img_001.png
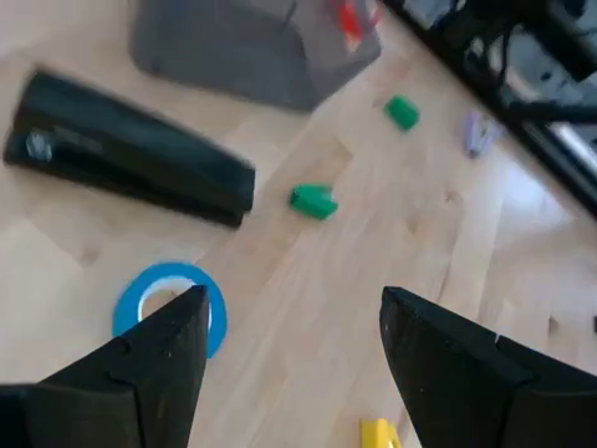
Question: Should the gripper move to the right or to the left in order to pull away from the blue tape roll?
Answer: right

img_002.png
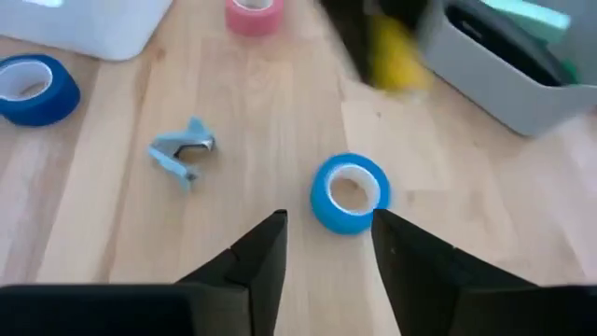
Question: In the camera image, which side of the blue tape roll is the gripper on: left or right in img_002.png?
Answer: right

